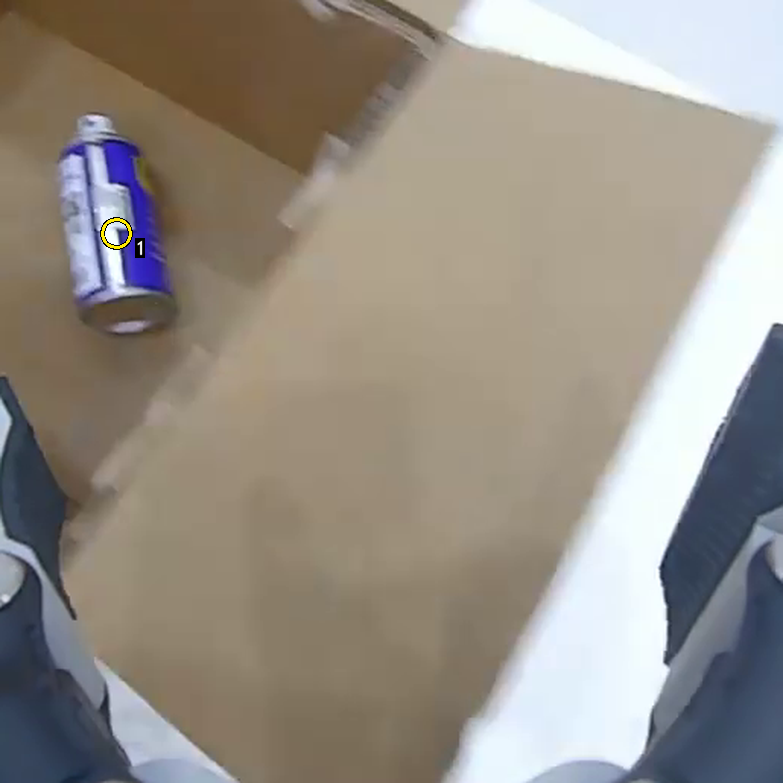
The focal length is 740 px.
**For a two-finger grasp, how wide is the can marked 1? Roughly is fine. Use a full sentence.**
Side to side, the width of the can marked 1 is about 44 mm.

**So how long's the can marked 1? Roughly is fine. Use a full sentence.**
The maximum extent of the can marked 1 is roughly 119 mm.

